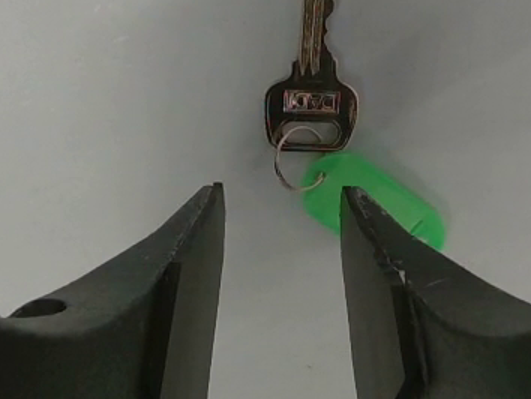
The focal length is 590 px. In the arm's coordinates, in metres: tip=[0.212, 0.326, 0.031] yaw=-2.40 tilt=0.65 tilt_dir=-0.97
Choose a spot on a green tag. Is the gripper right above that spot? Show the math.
Green tag: at (344, 170)
Spot straight below the gripper: (276, 179)
Offset right in the image ≈ 0.018 m
Offset up in the image ≈ 0.003 m
Image right, in the arm's axes = (cos(yaw), sin(yaw)) = (cos(-2.40), sin(-2.40)) = (-0.737, -0.675)
Image up, in the arm's axes = (-sin(yaw), cos(yaw)) = (0.675, -0.737)
Move = offset right × image right + offset up × image up = 0.018 × (-0.737, -0.675) + 0.003 × (0.675, -0.737) = (-0.011, -0.014) m
New position = tip + move = (0.212, 0.326) + (-0.011, -0.014) = (0.201, 0.312) m
Length of the move = √((-0.011)² + (-0.014)²) = 0.018 m
Lined up (within 0.02 m)? 0.018 < 0.02, so yes
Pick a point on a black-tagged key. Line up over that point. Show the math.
Black-tagged key: at (314, 99)
Spot straight below the gripper: (276, 179)
Offset right in the image ≈ 0.010 m
Offset up in the image ≈ 0.022 m
Image right, in the arm's axes = (cos(yaw), sin(yaw)) = (cos(-2.40), sin(-2.40)) = (-0.737, -0.675)
Image up, in the arm's axes = (-sin(yaw), cos(yaw)) = (0.675, -0.737)
Move = offset right × image right + offset up × image up = 0.010 × (-0.737, -0.675) + 0.022 × (0.675, -0.737) = (0.007, -0.023) m
New position = tip + move = (0.212, 0.326) + (0.007, -0.023) = (0.219, 0.303) m
Length of the move = √(0.007² + (-0.023)²) = 0.024 m
Lined up to begin with (within 0.02 m)? 0.024 ≥ 0.02, so no
